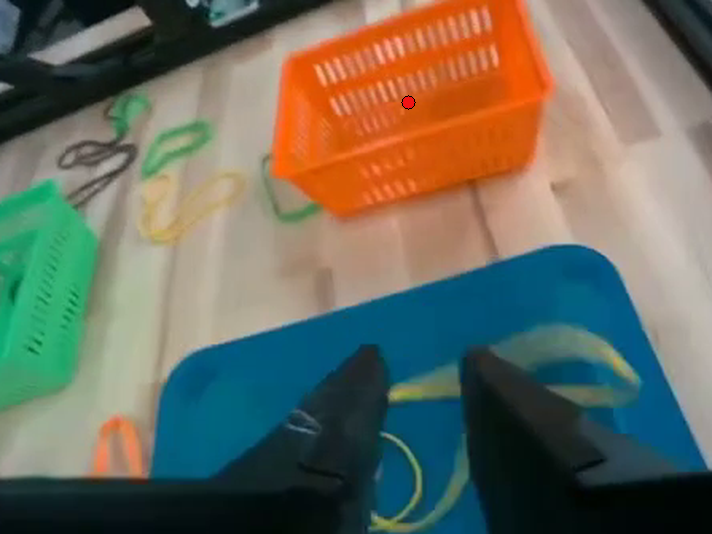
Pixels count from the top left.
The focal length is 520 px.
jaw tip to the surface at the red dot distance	11.3 inches
